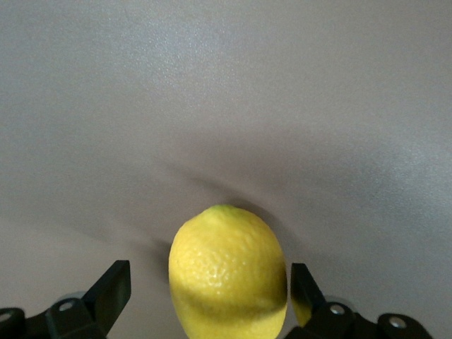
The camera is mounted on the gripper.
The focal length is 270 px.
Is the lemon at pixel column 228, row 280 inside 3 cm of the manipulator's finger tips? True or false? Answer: false
